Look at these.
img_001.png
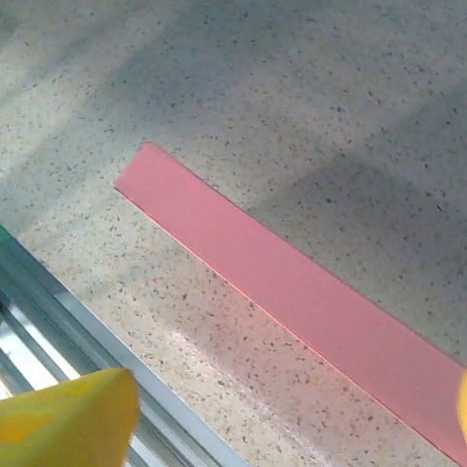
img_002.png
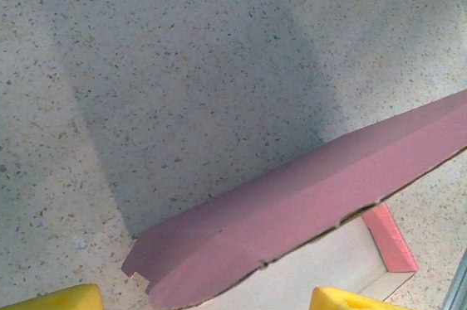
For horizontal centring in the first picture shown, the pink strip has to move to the left.
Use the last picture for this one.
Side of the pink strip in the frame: right.
